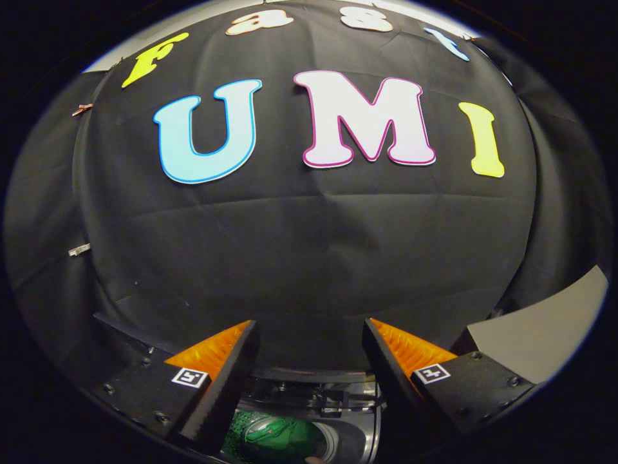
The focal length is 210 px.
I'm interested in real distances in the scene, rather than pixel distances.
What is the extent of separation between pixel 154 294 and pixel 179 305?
0.114 metres

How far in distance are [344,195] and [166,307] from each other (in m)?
0.720

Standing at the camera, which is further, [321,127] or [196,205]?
[196,205]

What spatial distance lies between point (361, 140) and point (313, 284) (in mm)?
433

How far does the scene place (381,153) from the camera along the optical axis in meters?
0.453

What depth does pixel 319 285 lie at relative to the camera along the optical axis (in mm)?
543

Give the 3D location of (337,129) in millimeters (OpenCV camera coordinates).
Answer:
(64, -274, 437)

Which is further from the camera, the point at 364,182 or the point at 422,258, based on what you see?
the point at 422,258

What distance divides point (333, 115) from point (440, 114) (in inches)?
12.43

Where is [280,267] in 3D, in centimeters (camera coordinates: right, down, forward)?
(-7.4, 10.5, 53.2)

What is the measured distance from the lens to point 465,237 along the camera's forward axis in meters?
0.508

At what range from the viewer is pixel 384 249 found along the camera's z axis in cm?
51.7

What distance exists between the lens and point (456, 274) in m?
0.536

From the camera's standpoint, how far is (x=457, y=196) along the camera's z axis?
1.569 feet

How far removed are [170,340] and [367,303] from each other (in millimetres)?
809

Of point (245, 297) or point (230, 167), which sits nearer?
point (230, 167)

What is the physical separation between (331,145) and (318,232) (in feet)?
0.779

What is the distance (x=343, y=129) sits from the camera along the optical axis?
43.6 centimetres

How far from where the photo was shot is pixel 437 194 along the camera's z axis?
1.569 ft

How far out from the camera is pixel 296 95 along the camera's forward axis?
40.9cm

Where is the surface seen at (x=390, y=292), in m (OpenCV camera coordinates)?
(0.232, 0.195, 0.547)
